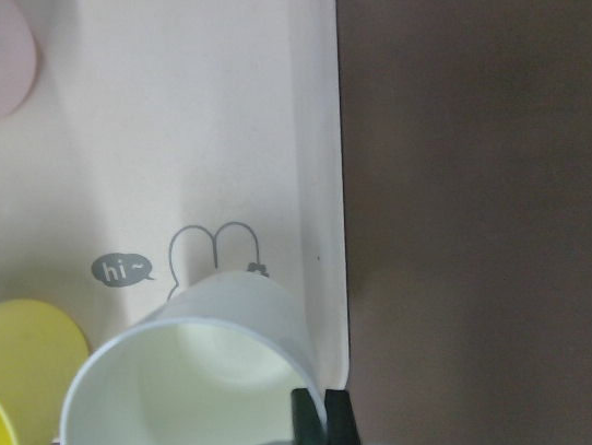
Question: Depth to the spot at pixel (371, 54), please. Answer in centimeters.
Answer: 22.2 centimeters

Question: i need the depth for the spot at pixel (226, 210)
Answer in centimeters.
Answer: 23.2 centimeters

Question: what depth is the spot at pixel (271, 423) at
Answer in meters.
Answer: 0.207 meters

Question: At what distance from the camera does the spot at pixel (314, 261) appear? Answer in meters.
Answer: 0.235 meters

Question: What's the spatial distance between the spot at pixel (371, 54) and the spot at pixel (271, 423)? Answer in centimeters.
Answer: 16.2 centimeters

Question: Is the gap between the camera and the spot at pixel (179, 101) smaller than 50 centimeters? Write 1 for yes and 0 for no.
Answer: 1

